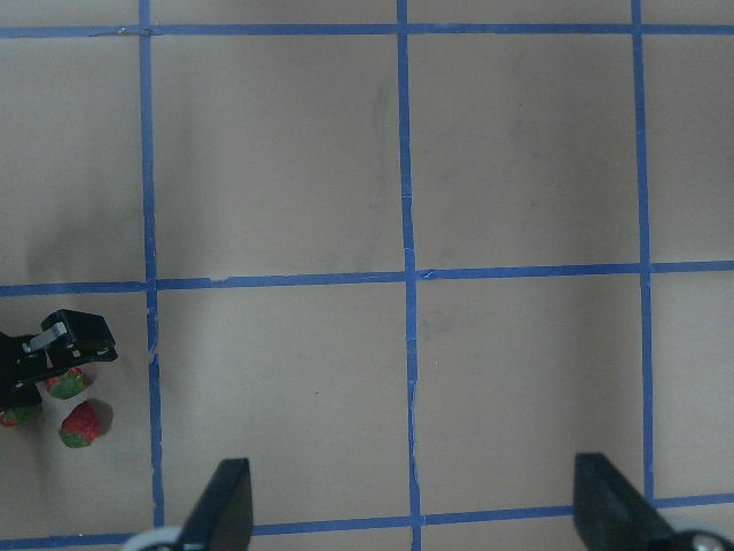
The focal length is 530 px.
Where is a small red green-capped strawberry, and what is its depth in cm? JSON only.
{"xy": [80, 429], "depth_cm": 46.9}
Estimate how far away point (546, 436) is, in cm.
52.8
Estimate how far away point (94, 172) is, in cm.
49.2
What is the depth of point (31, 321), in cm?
49.0
